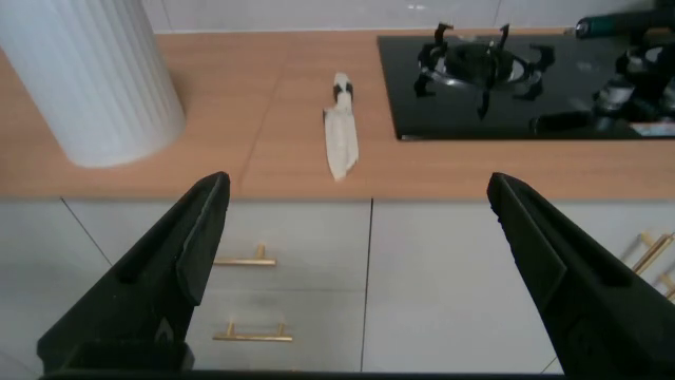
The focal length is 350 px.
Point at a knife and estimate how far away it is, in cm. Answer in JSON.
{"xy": [340, 132], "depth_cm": 43.2}
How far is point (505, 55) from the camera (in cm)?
59.2
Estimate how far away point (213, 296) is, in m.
0.622
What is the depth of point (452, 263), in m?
0.545
